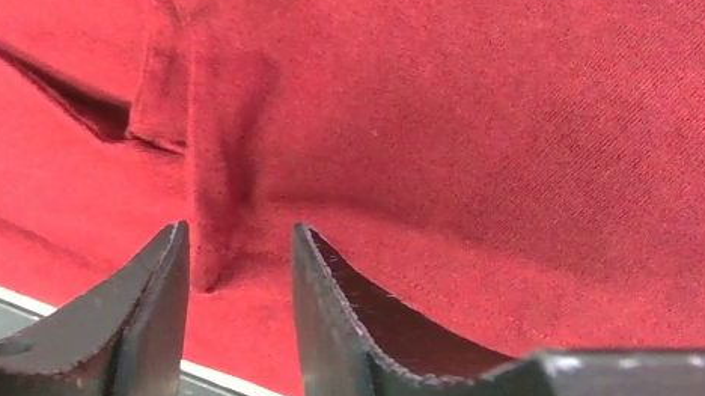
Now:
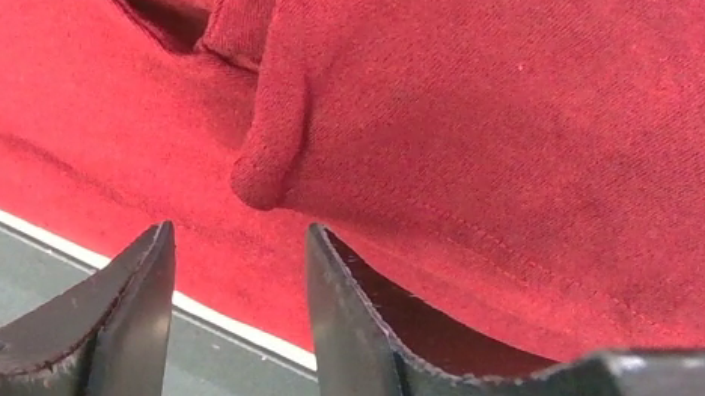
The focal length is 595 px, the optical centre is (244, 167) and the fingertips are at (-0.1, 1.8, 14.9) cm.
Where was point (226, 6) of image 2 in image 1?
[143, 101]
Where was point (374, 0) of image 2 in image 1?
[265, 86]
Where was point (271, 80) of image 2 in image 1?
[197, 157]
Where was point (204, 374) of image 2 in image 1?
out of view
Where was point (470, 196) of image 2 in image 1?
[370, 239]
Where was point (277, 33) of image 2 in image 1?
[195, 120]
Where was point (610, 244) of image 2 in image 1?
[490, 270]
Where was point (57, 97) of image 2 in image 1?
[28, 181]
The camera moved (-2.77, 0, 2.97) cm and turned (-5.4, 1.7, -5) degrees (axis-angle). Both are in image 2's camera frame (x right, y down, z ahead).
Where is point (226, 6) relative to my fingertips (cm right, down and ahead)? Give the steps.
In image 1: (143, 101)
Lens distortion: small
Corrected for the turn = (143, 101) rotated by (5.4, -1.7, 5) degrees = (132, 33)
Parallax in x = 132 - 226 = -94 px
Pixels from centre = 132 - 244 = -112 px
Depth = (focal length * move right - pixels from centre * move ahead) / parallax = (595 * (-2.77) - (-112) * 2.97) / (-94) = (-1648.15 - (-332.64)) / (-94) = -1315.51 / (-94) = 14.0 cm
Right of the camera = (x - centre x) * depth / focal length = (226 - 244) * 14.0 / 595 = -0.4 cm
Down from the camera = (y - centre y) * depth / focal length = (6 - 167) * 14.0 / 595 = -3.8 cm
From the fingertips = (right, down, depth) - fingertips = (-0.4, -3.8, 14.0) - (-0.1, 1.8, 14.9) = (-0.3, -5.6, -0.9) cm
Between the fingers? no
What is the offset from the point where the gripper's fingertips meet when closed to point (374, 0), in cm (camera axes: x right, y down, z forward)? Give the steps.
In image 1: (265, 86)
Lens distortion: small
Corrected for the turn = (265, 86) rotated by (5.4, -1.7, 5) degrees = (257, 30)
Parallax in x = 257 - 374 = -117 px
Pixels from centre = 257 - 244 = 13 px
Depth = (focal length * move right - pixels from centre * move ahead) / parallax = (595 * (-2.77) - 13 * 2.97) / (-117) = (-1648.15 - 38.61) / (-117) = -1686.76 / (-117) = 14.4 cm
Right of the camera = (x - centre x) * depth / focal length = (374 - 244) * 14.4 / 595 = 3.1 cm
Down from the camera = (y - centre y) * depth / focal length = (0 - 167) * 14.4 / 595 = -4.0 cm
From the fingertips = (right, down, depth) - fingertips = (3.1, -4.0, 14.4) - (-0.1, 1.8, 14.9) = (3.2, -5.8, -0.5) cm
Between the fingers? no
